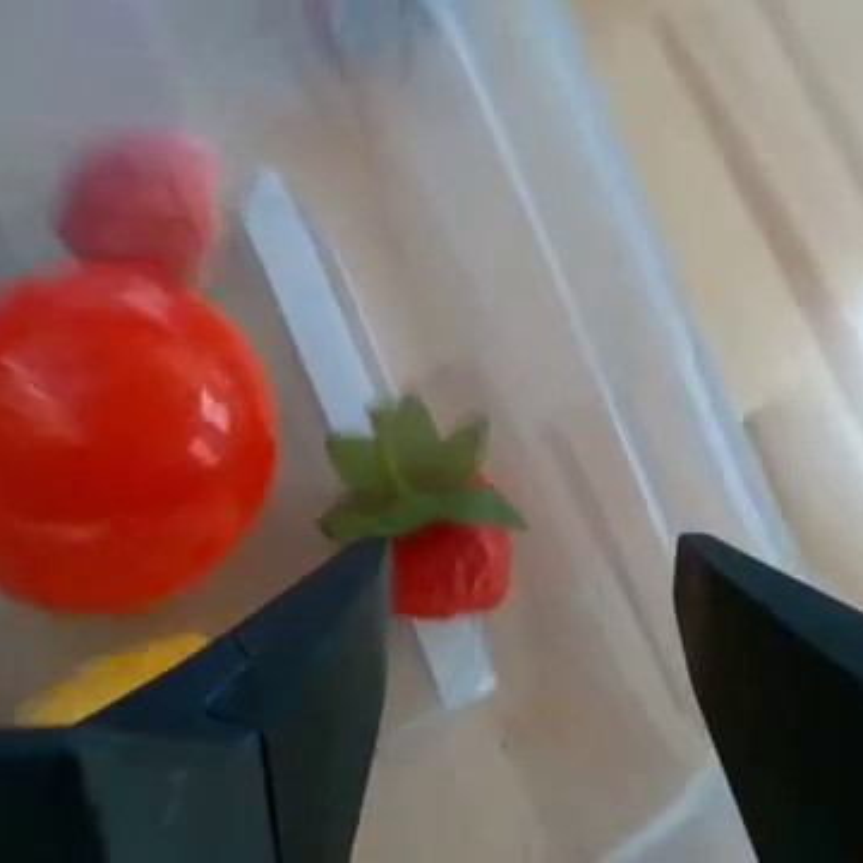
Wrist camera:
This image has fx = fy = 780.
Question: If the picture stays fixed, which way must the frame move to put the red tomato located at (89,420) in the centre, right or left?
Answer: Left

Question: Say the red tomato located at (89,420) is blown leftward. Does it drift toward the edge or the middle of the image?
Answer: The edge

